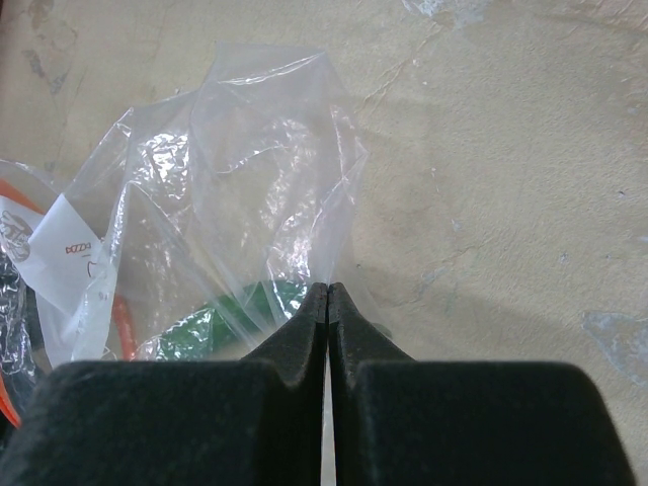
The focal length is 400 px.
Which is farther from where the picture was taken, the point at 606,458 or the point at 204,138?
the point at 204,138

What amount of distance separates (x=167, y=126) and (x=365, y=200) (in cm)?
15.0

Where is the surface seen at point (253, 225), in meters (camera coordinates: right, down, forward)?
(-0.045, -0.013, 0.232)

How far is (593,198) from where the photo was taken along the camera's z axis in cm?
15.8

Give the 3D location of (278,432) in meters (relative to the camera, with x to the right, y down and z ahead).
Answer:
(-0.006, 0.020, 0.044)

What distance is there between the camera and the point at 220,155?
0.242 metres

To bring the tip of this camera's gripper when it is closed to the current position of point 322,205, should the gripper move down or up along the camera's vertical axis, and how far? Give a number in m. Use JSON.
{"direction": "up", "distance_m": 0.039}

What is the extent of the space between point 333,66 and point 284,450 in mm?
200

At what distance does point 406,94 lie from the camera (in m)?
0.191

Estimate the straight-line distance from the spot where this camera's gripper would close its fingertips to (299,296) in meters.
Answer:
0.055

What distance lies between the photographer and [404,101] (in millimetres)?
192

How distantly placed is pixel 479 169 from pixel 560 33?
0.061 m

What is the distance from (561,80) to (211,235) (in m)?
0.199

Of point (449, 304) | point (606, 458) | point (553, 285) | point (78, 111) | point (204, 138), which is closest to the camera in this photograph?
point (606, 458)

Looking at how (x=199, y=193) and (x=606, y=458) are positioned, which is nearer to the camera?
(x=606, y=458)

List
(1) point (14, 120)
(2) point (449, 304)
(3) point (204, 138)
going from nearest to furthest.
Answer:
(2) point (449, 304)
(3) point (204, 138)
(1) point (14, 120)

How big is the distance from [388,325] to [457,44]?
0.137m

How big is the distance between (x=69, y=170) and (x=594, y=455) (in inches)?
15.25

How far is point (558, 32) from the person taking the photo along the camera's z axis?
160mm

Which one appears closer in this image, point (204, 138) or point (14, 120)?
point (204, 138)

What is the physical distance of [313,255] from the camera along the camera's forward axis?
205 millimetres

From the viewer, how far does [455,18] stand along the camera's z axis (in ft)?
0.586

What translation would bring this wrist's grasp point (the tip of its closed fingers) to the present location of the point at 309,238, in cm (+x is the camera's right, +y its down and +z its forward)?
(-1.0, -2.1, 6.0)

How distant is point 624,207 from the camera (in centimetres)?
15.3

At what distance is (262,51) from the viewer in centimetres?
22.8

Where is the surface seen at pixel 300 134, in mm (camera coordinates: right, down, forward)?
(-17, -62, 216)

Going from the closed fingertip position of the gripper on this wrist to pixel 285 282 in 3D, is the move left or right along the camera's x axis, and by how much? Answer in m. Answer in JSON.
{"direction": "left", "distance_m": 0.023}
